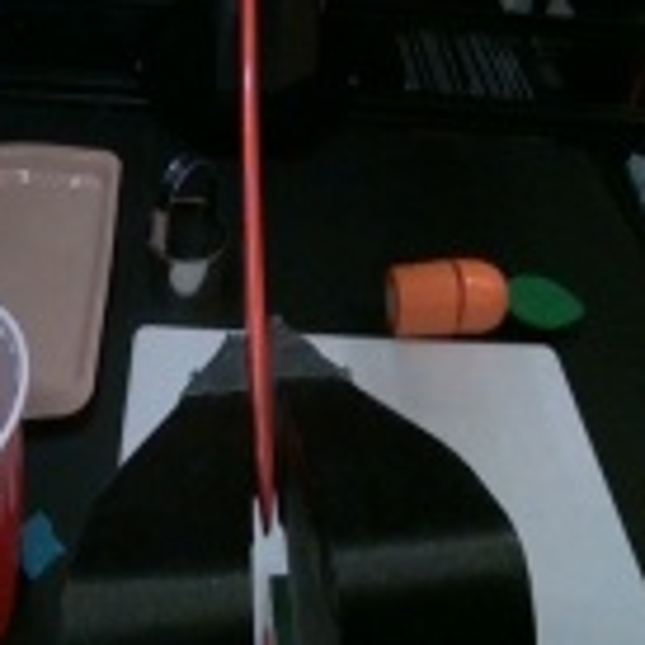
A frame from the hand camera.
Input: depth of the surface at (124,430)
I need it in cm. Leave out the unit.
Output: 35.8
Input: Could you figure out which of the surface at (411,181) and the surface at (633,7) is farther away?
Output: surface at (633,7)
Input: Not the pixel distance, the real one: how far is the surface at (124,430) from the surface at (289,148) (cm)? Leave out the unit.
Output: 24.2
Input: Does the surface at (524,143) or the surface at (25,543) sit farther from the camera?
Output: surface at (524,143)
Input: Please report the distance between the lens and the surface at (534,308). I need it in cm. Leave out the unit.
Output: 44.8
Input: How far is the surface at (289,148) from me, looking through this camera (cm)? Leave out the unit.
Output: 54.2
